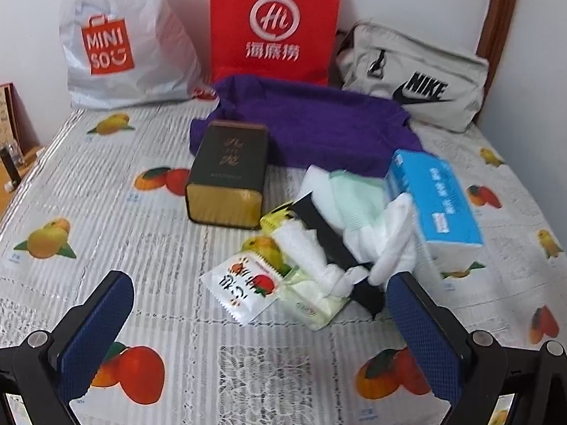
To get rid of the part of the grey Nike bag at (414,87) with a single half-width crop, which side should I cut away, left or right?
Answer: Right.
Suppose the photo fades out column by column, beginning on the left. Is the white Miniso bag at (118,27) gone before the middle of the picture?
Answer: Yes.
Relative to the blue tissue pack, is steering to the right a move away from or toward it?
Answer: Toward.
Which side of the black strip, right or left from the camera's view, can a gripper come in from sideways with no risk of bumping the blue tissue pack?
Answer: Left.
